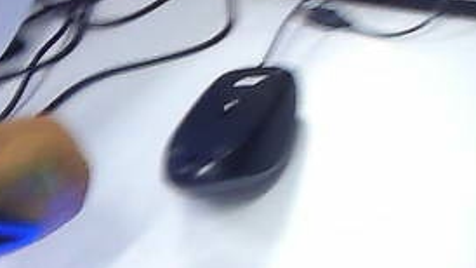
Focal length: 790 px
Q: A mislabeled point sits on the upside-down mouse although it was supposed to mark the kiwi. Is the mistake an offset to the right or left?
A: right
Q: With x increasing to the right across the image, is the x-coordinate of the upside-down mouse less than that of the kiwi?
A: no
